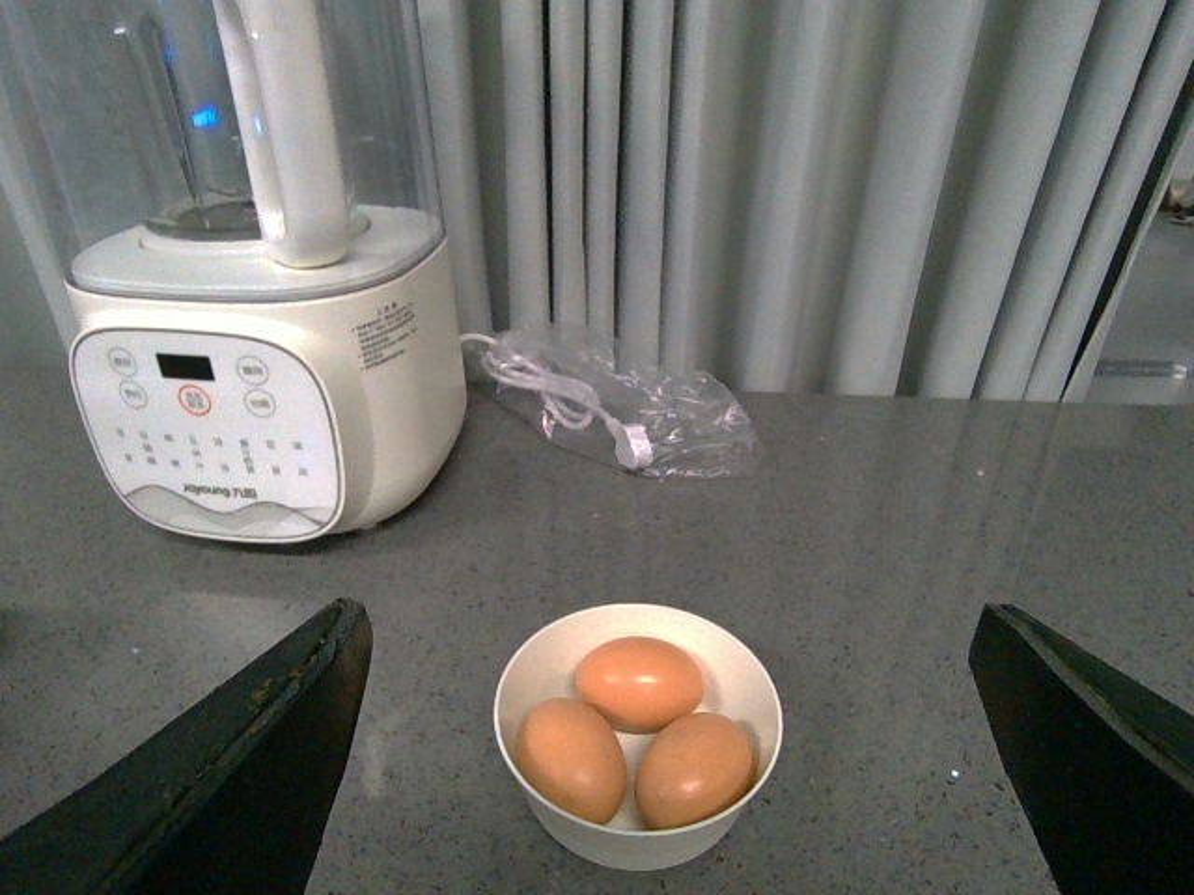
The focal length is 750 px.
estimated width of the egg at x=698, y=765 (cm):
4.9
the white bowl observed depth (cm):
33.6
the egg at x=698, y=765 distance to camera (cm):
28.3
